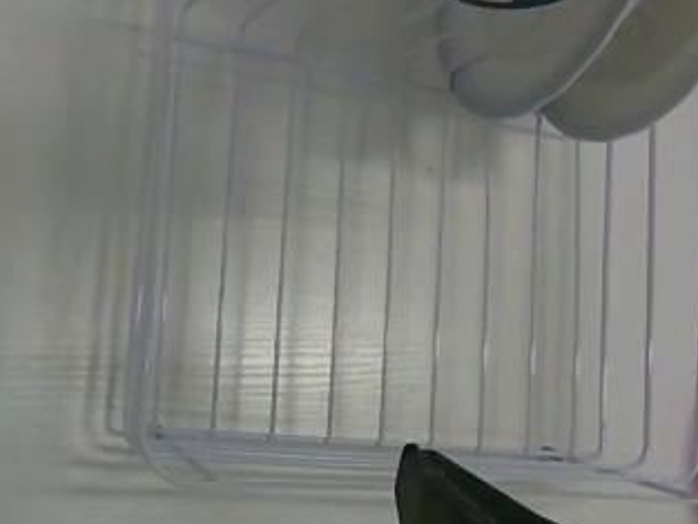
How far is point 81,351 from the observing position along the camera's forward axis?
15.98 inches

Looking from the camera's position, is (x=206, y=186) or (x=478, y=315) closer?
(x=206, y=186)

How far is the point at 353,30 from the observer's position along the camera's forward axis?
1.662ft

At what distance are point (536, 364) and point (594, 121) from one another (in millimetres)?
142

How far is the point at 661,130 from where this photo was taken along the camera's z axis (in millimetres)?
597

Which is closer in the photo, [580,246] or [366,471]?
[366,471]

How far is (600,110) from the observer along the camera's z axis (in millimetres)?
464

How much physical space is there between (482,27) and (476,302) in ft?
0.483

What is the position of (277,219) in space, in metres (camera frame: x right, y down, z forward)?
(-0.039, -0.022, 0.465)

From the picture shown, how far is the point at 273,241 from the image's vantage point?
0.462 meters

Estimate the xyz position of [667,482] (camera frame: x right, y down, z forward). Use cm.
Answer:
(19.3, 13.6, 55.4)

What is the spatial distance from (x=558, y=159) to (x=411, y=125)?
101 millimetres

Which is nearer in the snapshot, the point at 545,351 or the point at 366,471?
the point at 366,471

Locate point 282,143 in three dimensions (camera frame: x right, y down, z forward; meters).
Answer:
(-0.037, -0.062, 0.474)

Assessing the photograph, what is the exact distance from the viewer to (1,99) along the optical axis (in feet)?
1.345

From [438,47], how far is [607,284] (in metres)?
0.174

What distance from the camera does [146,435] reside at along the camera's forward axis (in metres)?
0.413

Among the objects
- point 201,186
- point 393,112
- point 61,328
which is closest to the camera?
point 61,328

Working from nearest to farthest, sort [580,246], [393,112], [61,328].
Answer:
[61,328] → [393,112] → [580,246]

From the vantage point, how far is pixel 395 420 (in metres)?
0.477

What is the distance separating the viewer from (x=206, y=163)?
453 mm

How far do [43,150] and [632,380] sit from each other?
1.215 ft
